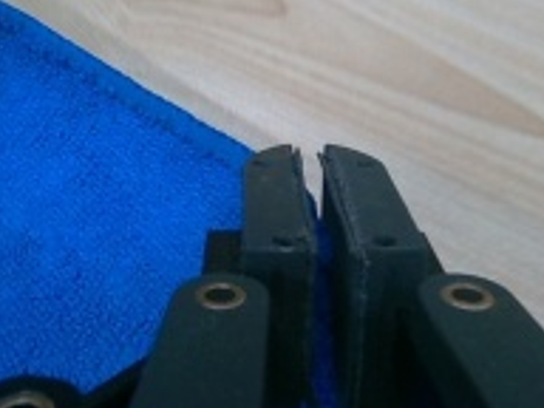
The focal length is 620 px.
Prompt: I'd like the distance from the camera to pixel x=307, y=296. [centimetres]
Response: 7.8 cm.

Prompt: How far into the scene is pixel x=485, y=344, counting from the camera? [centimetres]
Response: 6.2 cm.

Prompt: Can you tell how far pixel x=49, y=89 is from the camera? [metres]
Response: 0.140 m.

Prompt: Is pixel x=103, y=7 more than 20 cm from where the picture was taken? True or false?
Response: False.

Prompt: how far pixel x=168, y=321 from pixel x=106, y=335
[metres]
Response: 0.044 m.

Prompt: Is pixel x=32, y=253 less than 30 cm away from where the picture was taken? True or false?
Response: True.

